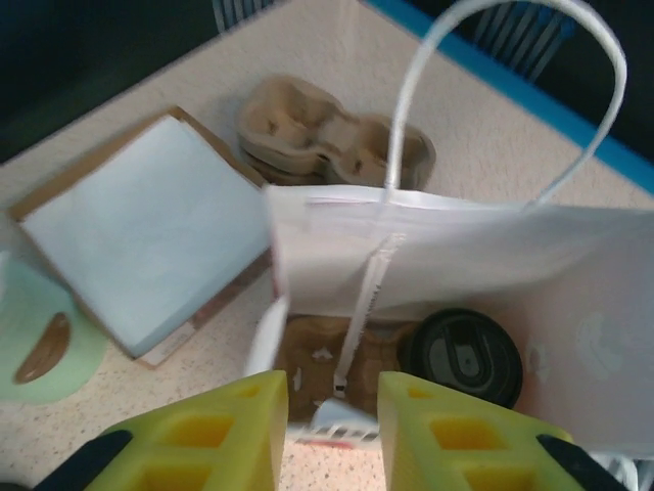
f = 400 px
If the brown cardboard carrier started tipping sideways toward the takeout coffee, which side of the brown cardboard carrier, left or right as the camera sees it, would need a brace?
[A] right [B] left
A
From which side should air be blown at the takeout coffee to move it toward the photo's middle, left or right?
[A] left [B] right
B
